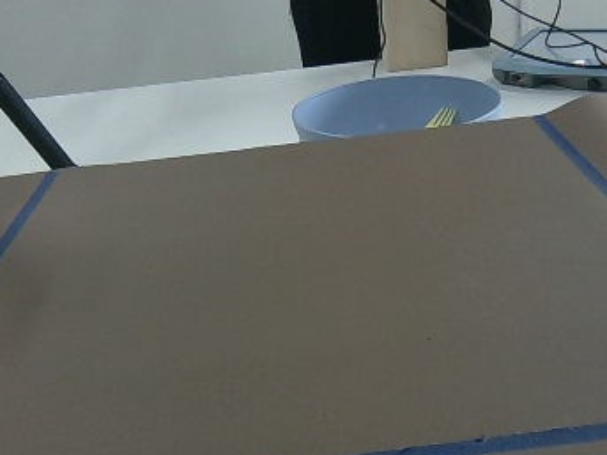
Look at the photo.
**Camera-to-spot at pixel [108, 135] range (mm)? Digits only.**
1120

**Camera-to-spot at pixel [377, 100] range (mm)? Digits only.**
849

**Camera-to-spot at pixel [379, 124] range (mm)? Digits only.**
844

**Camera-to-spot at pixel [588, 209] range (mm)? Digits only.**
503

**Camera-to-spot at pixel [342, 177] range (mm)? Digits only.**
601

**Camera-to-spot at pixel [96, 250] range (mm)? Digits only.**
534

**From the viewpoint of this shot, is the spot at pixel [413, 268] under 1000 millimeters away? True or false?**
true

